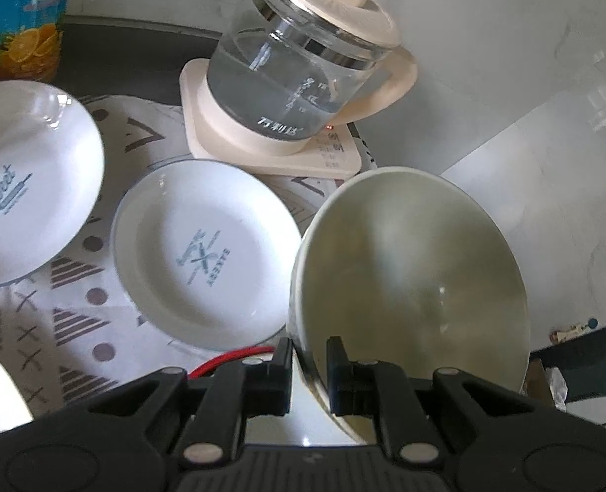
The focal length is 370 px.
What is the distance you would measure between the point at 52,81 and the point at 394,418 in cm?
41.7

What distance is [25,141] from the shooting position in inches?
10.38

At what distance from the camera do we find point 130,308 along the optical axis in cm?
26.9

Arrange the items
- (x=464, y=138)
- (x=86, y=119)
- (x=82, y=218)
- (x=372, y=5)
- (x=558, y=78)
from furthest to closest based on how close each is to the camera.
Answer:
(x=464, y=138) → (x=558, y=78) → (x=372, y=5) → (x=86, y=119) → (x=82, y=218)

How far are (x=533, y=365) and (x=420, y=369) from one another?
1.281 m

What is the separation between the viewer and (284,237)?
35.1cm

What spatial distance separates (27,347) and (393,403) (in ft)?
0.863

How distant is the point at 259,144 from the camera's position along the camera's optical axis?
1.189ft

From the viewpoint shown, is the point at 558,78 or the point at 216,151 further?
the point at 558,78

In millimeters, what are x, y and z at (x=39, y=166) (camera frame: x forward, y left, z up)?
(266, 237, 73)

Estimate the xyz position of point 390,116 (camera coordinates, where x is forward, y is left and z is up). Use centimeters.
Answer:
(68.9, -17.2, 25.8)

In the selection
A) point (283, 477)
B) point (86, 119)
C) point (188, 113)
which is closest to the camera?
point (283, 477)

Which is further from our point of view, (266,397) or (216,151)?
(216,151)

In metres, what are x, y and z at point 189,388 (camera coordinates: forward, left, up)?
(0.091, 0.031, -0.038)

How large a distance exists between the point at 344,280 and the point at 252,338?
12.4 centimetres

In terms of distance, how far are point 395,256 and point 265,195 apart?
0.565 ft

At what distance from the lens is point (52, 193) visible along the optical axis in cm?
26.5

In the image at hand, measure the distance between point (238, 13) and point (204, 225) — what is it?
8.04 inches

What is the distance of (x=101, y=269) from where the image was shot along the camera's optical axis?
10.58 inches

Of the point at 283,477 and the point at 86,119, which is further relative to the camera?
the point at 86,119

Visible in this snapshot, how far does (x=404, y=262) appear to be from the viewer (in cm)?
21.9

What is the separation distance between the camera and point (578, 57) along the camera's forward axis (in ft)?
1.891

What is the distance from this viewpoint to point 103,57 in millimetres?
330
